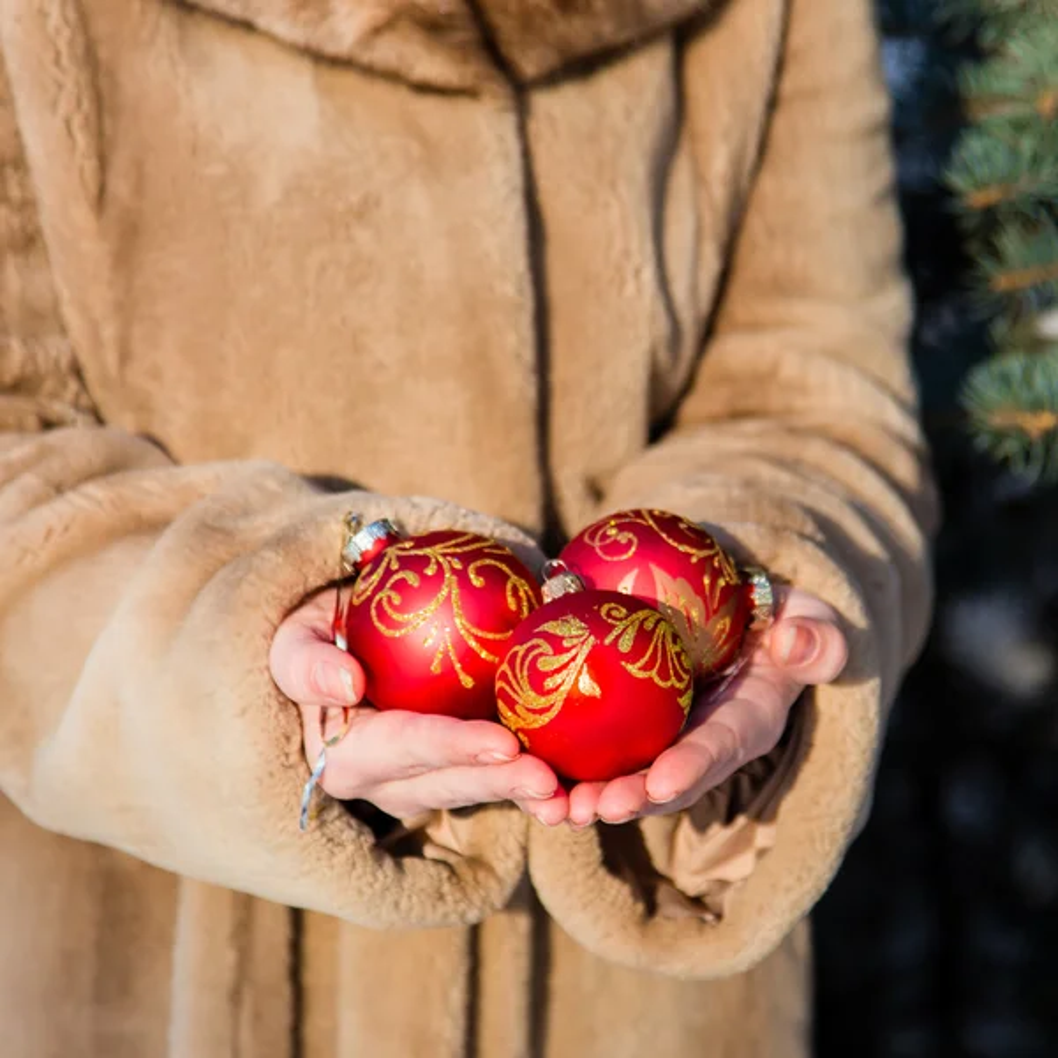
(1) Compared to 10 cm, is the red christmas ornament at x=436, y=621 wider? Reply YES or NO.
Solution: NO
